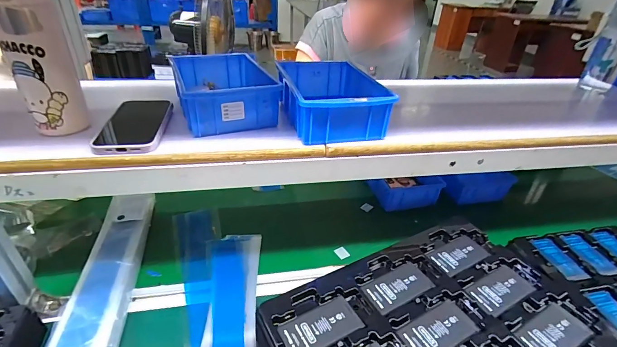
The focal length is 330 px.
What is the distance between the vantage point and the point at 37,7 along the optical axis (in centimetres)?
35.3

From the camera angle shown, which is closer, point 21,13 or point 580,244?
point 21,13

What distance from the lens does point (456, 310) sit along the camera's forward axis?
371mm

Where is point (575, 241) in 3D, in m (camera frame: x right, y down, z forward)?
(0.461, 0.117, 0.566)

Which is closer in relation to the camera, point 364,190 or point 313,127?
point 313,127

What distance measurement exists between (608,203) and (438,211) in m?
0.499

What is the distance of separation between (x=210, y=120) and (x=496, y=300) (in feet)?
1.358

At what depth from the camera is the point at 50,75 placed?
384 millimetres

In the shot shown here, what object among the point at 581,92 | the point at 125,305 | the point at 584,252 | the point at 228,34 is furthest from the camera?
the point at 228,34

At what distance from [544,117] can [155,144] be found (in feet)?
2.947

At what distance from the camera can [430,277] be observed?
1.335 ft

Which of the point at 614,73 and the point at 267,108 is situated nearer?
the point at 267,108

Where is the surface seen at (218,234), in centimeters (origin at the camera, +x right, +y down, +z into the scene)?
(-16.8, 11.3, 60.8)

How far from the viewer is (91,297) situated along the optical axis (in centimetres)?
45.5

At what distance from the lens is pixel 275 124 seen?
479mm

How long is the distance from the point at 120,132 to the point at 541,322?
32.78 inches

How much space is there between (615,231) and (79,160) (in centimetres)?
84.0

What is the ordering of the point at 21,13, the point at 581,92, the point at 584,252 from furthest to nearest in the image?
the point at 581,92 → the point at 584,252 → the point at 21,13

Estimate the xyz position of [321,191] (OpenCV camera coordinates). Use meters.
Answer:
(0.029, 0.040, 0.730)

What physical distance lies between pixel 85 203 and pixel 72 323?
320mm

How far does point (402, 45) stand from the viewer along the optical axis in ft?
3.581

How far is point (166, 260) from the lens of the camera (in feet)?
1.819

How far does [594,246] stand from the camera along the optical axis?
56.0 cm
